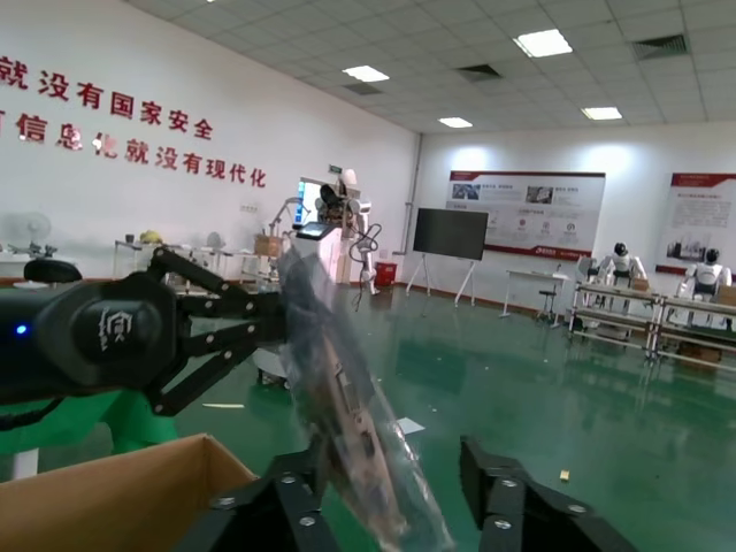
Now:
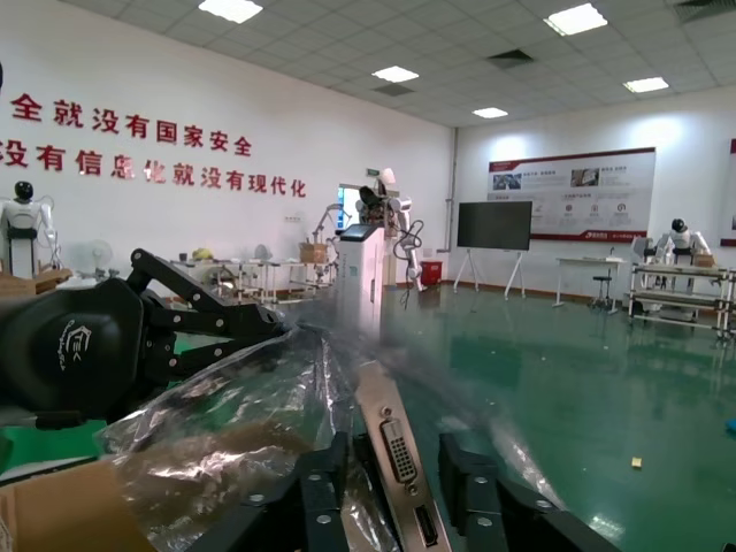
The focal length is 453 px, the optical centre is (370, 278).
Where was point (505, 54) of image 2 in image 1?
[474, 67]
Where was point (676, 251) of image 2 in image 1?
[616, 273]
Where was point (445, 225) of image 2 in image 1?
[403, 229]
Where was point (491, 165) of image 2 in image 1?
[452, 173]
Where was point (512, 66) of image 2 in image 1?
[480, 79]
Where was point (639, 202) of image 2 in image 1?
[587, 224]
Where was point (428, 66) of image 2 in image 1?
[399, 69]
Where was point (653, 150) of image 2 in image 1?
[603, 175]
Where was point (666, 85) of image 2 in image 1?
[619, 116]
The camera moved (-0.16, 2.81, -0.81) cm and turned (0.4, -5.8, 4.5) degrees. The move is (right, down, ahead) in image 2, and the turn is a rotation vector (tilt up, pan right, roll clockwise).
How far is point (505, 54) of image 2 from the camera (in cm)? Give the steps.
Match in image 1: (474, 67)
Lens distortion: small
Without the rotation = (474, 67) rotated by (-0.4, 5.8, -4.5) degrees = (506, 56)
Shift in y = 56 - 54 = 2 px, too small to triangulate
Depth by eye ≈ 539.9 cm
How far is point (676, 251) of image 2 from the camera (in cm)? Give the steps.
Match in image 1: (616, 273)
Lens distortion: small
Without the rotation = (616, 273) rotated by (-0.4, 5.8, -4.5) degrees = (678, 254)
Shift in y = 254 - 251 = 3 px, too small to triangulate
Depth by eye ≈ 578.7 cm
